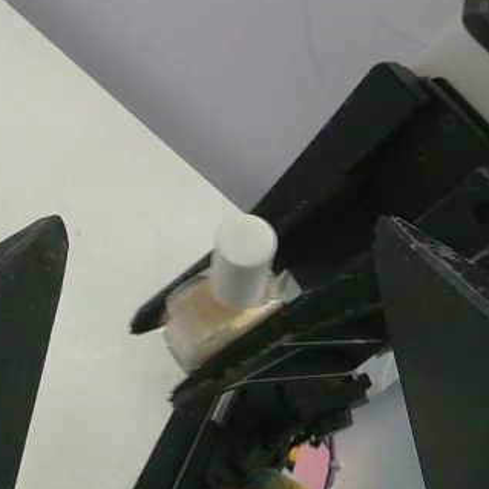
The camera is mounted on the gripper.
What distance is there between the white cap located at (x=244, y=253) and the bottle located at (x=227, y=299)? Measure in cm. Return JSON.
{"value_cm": 2.3}
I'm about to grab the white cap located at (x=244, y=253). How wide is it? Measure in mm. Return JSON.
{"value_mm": 16}
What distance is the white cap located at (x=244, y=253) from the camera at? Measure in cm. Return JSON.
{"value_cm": 15.6}
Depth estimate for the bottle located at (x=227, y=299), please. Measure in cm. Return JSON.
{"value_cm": 17.2}
